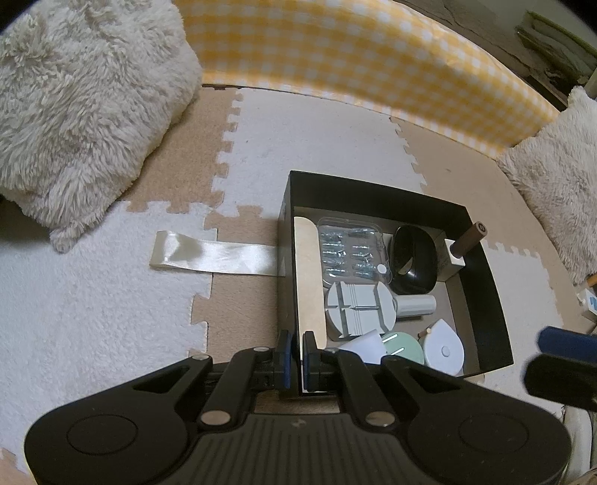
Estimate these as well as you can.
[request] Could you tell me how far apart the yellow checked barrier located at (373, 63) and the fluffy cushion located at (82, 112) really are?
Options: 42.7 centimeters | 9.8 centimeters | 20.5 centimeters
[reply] 42.7 centimeters
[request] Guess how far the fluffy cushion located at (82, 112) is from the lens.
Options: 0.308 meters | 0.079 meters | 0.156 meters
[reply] 0.156 meters
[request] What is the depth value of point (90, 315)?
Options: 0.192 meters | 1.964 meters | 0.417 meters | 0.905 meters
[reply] 0.192 meters
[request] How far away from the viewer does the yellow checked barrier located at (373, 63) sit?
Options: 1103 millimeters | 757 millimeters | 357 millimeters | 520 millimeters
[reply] 357 millimeters
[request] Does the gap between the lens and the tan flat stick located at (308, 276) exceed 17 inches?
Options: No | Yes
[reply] No
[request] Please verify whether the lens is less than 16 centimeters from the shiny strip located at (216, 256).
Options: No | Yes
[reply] No
